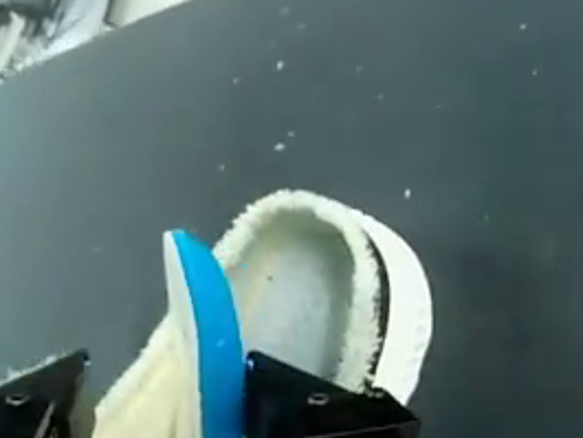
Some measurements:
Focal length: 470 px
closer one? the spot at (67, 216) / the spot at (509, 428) The spot at (509, 428), it seems.
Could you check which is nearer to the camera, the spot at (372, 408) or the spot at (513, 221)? The spot at (372, 408), I think.
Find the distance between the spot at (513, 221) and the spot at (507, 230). My estimate is 0.4 centimetres.
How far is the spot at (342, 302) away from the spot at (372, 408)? Roughly 4.6 centimetres in a straight line.
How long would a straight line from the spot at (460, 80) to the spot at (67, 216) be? About 26.5 centimetres, straight-line.
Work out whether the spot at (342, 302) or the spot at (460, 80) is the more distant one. My answer is the spot at (460, 80).
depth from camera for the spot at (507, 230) 15.5 centimetres.
